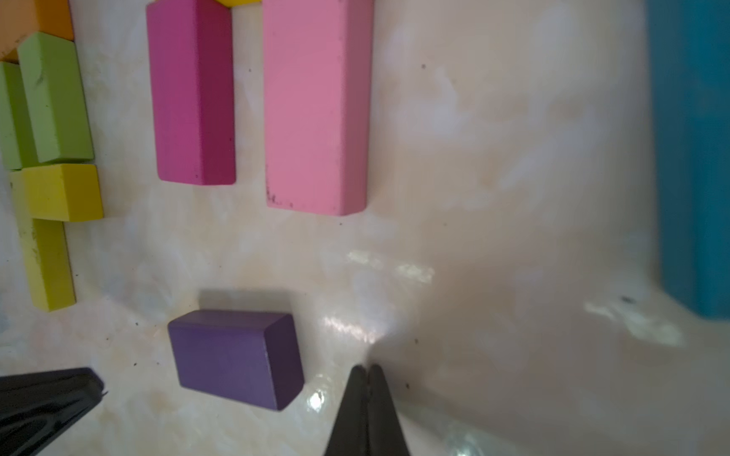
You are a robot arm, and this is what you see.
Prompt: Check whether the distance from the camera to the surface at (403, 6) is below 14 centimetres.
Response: yep

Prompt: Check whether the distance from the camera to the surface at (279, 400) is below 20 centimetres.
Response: yep

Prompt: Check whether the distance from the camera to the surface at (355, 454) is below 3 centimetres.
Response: nope

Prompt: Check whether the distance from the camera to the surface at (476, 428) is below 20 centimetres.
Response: yep

